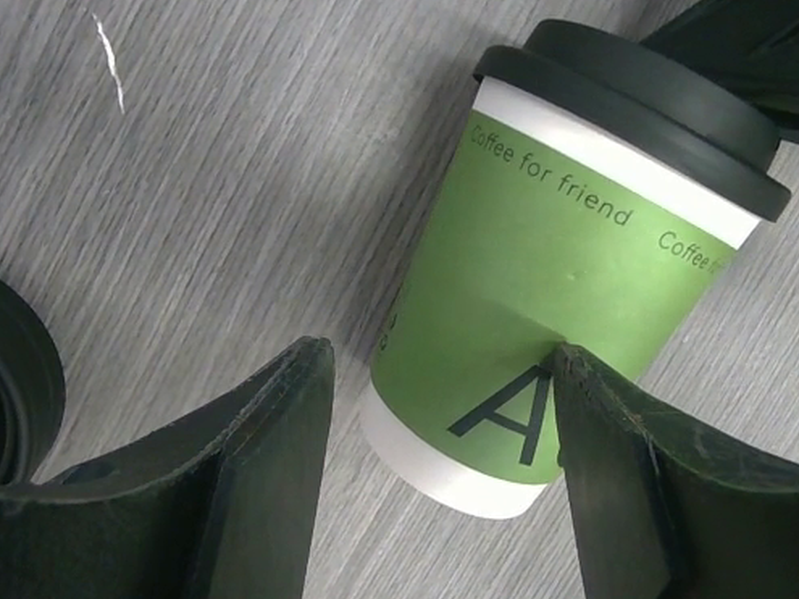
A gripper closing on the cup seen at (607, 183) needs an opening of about 7.2cm.
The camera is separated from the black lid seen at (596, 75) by 14.0cm.
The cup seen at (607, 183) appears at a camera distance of 14.0cm.
